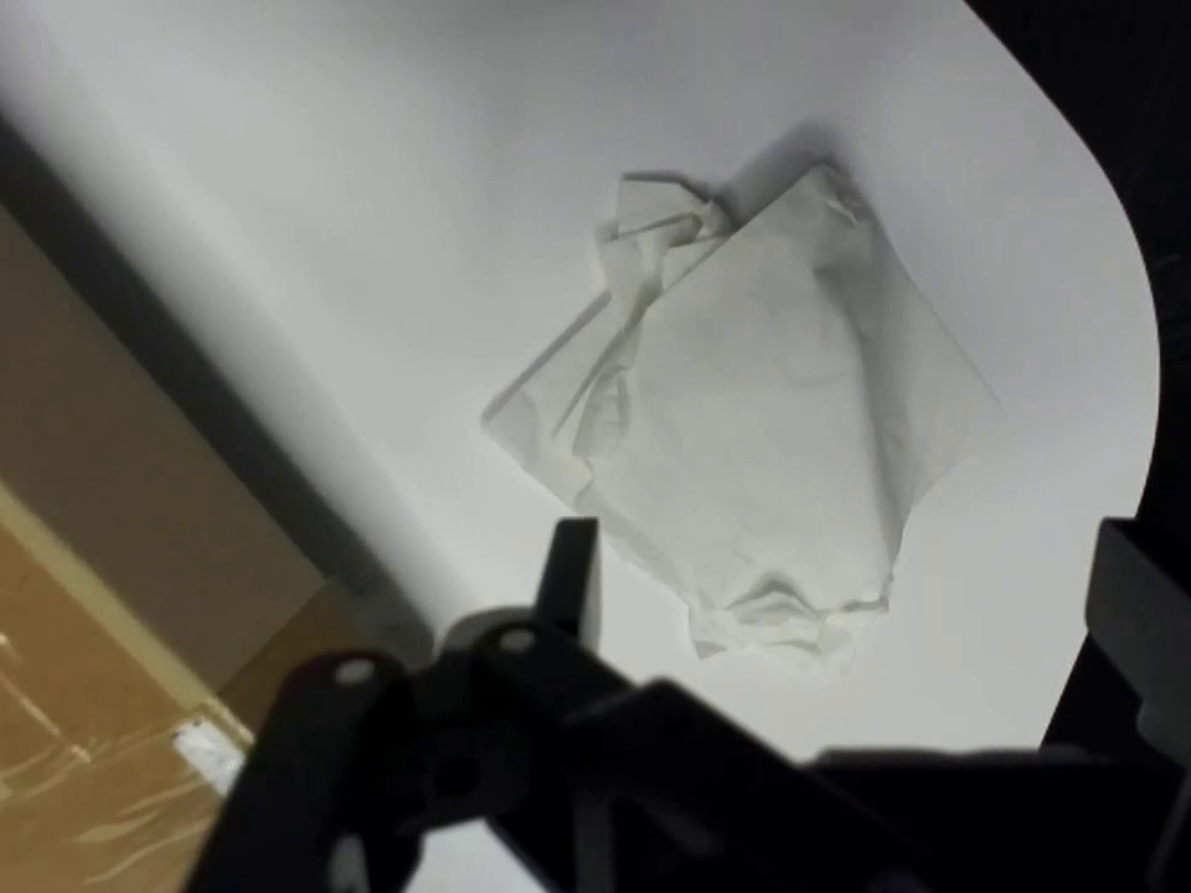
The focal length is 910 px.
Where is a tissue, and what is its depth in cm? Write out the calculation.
Location: (749, 398)
Opposite edges: (599, 230), (900, 545)
Apparent span = √((900 − 599)² + (545 − 230)²) = 436 px
Actual span ≈ 14.3 cm
Distance from the camera = focal length × actual span / apparent span = 910 × 14.3 / 436 = 29.8 cm
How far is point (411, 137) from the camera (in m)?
0.245
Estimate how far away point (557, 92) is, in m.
0.247
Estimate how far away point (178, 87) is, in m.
0.231
